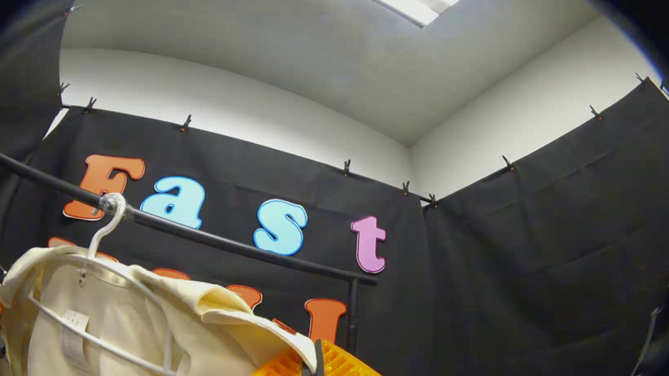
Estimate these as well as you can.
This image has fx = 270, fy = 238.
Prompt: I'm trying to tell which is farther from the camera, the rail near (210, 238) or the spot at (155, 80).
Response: Probably the spot at (155, 80).

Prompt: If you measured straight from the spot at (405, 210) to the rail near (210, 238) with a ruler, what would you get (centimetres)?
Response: I'd say 118.6 cm.

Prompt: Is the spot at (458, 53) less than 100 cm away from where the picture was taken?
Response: No.

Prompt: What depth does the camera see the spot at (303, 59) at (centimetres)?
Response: Its depth is about 176.9 cm.

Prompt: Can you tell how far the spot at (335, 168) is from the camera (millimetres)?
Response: Close to 1293 mm.

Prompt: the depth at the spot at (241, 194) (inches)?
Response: Estimated at 38.1 in.

